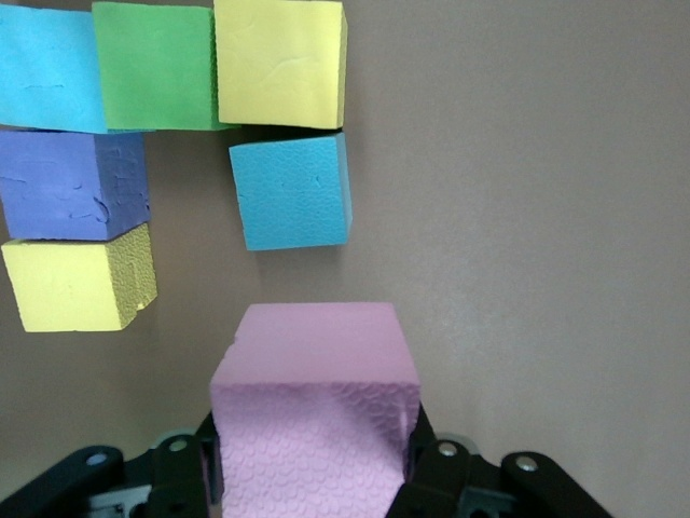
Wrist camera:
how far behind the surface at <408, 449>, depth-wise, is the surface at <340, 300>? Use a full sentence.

The front-to-back separation from the surface at <408, 449> back to the surface at <340, 300> is 7.4 inches.

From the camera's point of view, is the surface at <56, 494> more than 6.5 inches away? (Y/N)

N.

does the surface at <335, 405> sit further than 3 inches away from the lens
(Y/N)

Y.

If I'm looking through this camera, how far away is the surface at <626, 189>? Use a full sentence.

The surface at <626, 189> sits 10.8 inches from the camera.

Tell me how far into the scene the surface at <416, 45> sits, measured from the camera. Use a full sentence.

The z-distance from the camera to the surface at <416, 45> is 10.0 inches.

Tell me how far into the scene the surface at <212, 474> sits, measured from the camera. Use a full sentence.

The surface at <212, 474> lies at roughly 4.8 inches from the camera.

